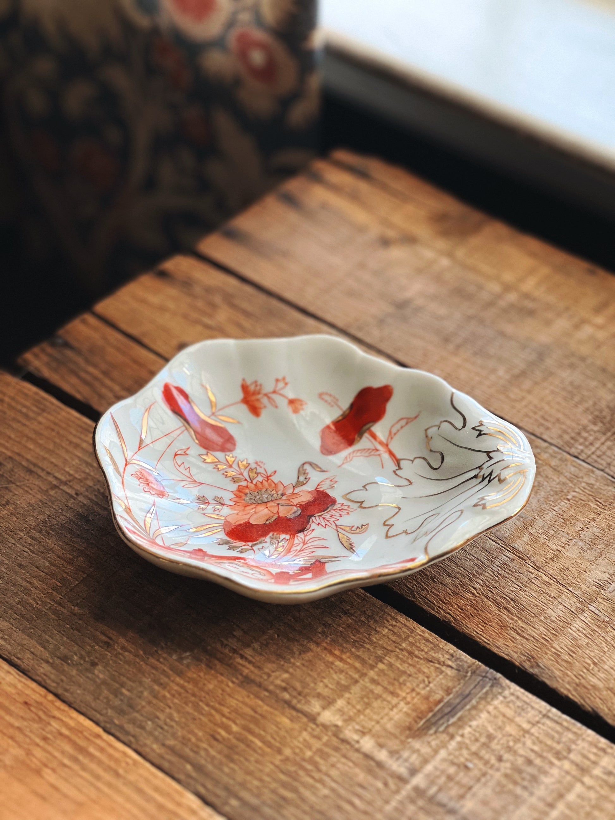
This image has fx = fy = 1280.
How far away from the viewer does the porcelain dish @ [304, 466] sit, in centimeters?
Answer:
42.2 centimeters
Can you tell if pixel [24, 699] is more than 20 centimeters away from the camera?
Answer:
Yes
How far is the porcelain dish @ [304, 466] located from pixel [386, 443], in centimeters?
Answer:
2.8 centimeters
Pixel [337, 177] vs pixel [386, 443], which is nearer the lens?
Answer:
Pixel [386, 443]
